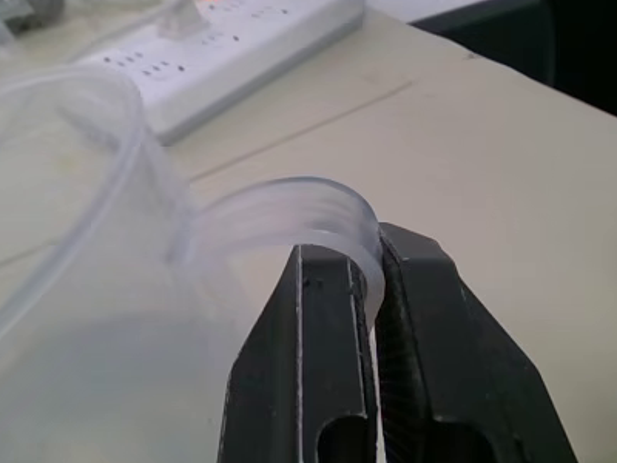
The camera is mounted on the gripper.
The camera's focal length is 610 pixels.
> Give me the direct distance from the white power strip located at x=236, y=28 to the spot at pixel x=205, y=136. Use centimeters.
8.0 centimeters
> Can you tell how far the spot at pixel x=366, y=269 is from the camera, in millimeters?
80 millimeters
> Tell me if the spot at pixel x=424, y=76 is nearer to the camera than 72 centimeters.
yep
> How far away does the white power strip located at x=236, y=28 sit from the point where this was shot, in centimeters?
35.4 centimeters
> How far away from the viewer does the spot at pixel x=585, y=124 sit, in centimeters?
28.6 centimeters
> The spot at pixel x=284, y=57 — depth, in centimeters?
35.1 centimeters
